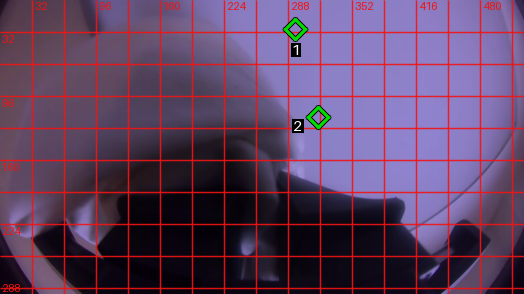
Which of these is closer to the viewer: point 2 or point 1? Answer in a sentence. Point 1 is closest.
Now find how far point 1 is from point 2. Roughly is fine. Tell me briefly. About 107 mm apart.
